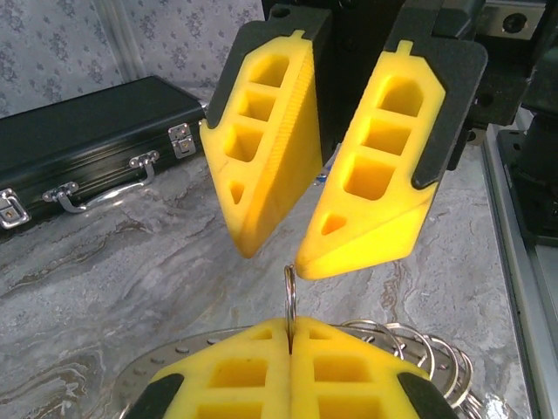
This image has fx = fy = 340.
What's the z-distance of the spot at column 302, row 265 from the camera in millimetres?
about 85 mm
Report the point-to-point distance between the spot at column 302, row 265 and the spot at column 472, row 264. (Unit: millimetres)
about 252 mm
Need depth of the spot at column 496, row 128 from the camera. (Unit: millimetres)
about 451 mm
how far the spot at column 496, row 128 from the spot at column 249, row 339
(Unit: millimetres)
about 493 mm
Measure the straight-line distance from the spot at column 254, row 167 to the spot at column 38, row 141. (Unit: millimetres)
about 408 mm
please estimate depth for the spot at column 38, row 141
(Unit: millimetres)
about 390 mm
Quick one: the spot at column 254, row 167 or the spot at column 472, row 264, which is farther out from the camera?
the spot at column 472, row 264
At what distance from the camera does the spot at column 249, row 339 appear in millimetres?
about 78 mm
